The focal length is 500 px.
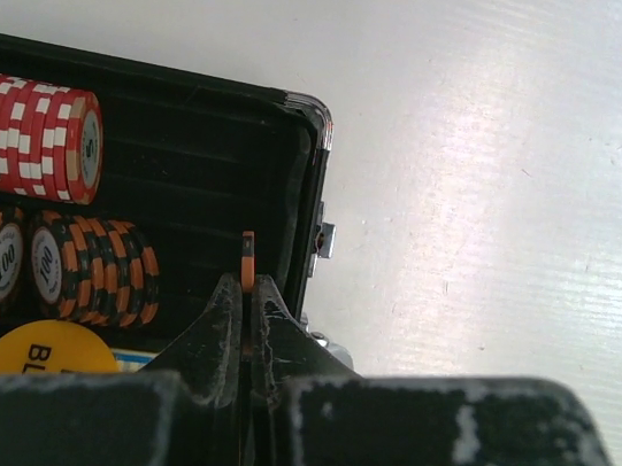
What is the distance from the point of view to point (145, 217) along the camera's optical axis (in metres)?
0.177

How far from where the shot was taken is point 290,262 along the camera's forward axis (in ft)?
0.596

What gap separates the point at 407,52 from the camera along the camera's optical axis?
8.74 inches

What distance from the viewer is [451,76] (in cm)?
22.8

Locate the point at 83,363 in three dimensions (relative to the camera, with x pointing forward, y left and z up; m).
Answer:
(0.165, 0.080, -0.046)

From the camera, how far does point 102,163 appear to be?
0.576 feet

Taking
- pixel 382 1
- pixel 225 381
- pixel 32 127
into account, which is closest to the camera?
pixel 225 381

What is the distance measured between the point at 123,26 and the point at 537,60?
185 mm

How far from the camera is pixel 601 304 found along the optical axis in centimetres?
25.5

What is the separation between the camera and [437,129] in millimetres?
228

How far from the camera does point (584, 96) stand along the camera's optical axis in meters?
0.244

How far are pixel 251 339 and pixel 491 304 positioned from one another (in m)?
0.173

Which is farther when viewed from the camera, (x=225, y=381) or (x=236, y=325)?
(x=236, y=325)

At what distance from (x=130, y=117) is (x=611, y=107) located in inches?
8.66

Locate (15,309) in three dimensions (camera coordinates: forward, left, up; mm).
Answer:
(169, 108, -28)

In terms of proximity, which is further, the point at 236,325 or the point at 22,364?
the point at 22,364

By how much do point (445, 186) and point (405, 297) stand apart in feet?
0.176

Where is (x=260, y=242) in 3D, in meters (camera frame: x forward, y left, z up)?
(0.183, 0.019, -0.004)

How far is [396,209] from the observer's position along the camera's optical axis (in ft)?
0.742

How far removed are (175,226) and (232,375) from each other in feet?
0.374

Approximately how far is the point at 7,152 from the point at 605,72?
10.16 inches

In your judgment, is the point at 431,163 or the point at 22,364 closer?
the point at 22,364

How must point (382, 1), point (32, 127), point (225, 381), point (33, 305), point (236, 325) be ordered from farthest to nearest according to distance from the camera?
point (382, 1) > point (33, 305) > point (32, 127) > point (236, 325) > point (225, 381)
